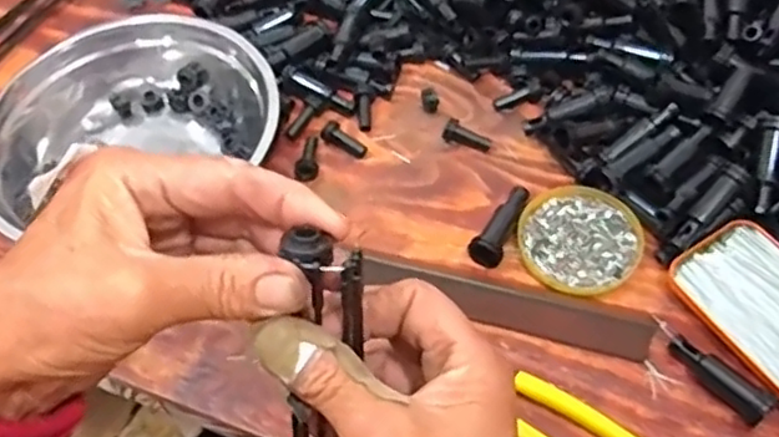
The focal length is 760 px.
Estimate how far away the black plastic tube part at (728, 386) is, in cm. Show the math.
Endpoints: (671, 336), (766, 416)
True size ~ 7.5 cm
Size in pixels = sqrt((766 - 671)**2 + (416 - 336)**2) = 124 px
Depth = focal length * true size / size in pixels = 760 * 7.5 / 124 = 46.0 cm
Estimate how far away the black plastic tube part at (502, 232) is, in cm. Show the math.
Endpoints: (518, 186), (482, 267)
True size ~ 6.2 cm
Size in pixels = sqrt((518 - 482)**2 + (267 - 186)**2) = 89 px
Depth = focal length * true size / size in pixels = 760 * 6.2 / 89 = 52.9 cm
